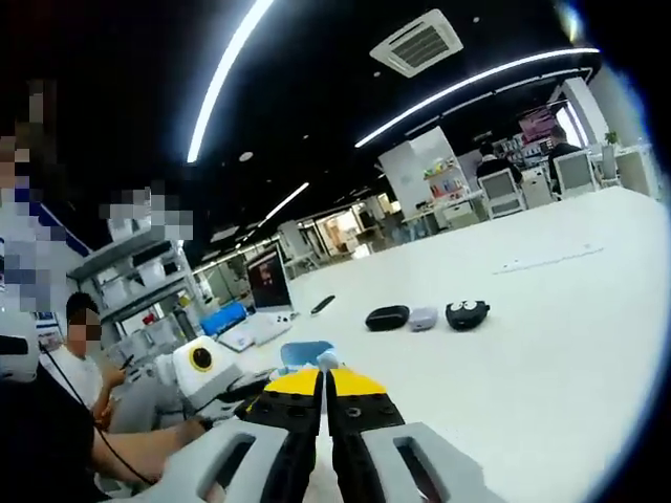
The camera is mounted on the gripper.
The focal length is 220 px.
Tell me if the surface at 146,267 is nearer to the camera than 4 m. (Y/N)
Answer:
Y
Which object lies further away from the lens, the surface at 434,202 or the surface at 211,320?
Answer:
surface at 434,202
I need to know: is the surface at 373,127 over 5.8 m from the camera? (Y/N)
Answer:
N
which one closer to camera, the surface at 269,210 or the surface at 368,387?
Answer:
surface at 368,387
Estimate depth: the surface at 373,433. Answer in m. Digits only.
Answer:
0.06
